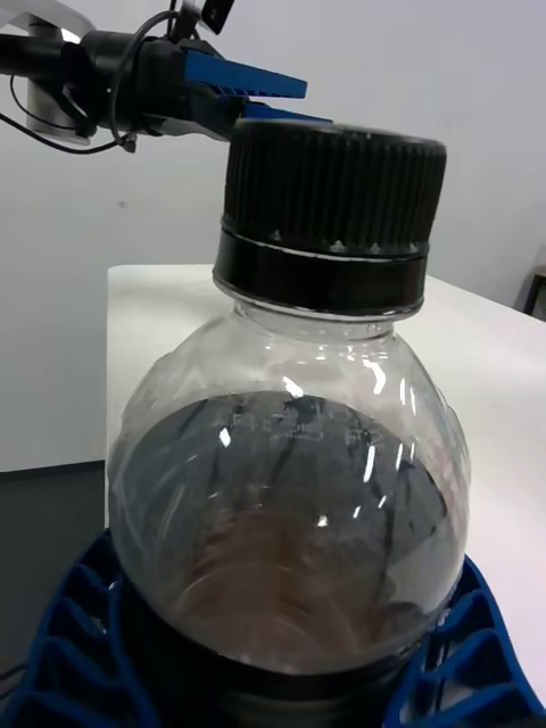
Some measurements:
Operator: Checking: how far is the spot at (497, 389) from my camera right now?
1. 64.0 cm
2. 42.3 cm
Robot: 2.
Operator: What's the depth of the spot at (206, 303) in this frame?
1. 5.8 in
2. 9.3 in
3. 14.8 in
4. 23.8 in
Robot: 4.
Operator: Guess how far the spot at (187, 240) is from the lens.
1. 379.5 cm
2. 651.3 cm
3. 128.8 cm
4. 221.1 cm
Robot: 3.
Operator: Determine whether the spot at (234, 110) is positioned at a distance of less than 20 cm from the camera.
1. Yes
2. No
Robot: 2.
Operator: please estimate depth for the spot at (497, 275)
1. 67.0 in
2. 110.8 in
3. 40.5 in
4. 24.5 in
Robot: 1.
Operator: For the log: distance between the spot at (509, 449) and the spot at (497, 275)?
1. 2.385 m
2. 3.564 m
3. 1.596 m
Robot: 3.
